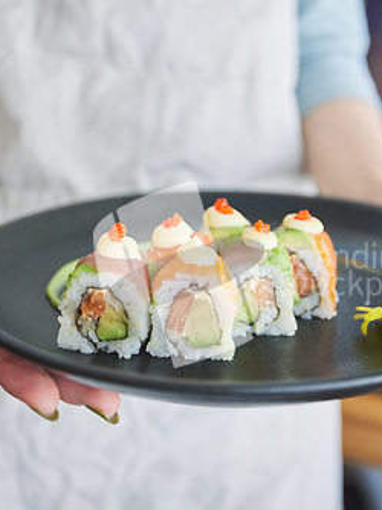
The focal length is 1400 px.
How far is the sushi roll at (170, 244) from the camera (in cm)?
62.9
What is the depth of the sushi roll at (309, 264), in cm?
65.4
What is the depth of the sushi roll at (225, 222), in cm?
65.5
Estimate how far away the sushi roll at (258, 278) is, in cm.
63.9
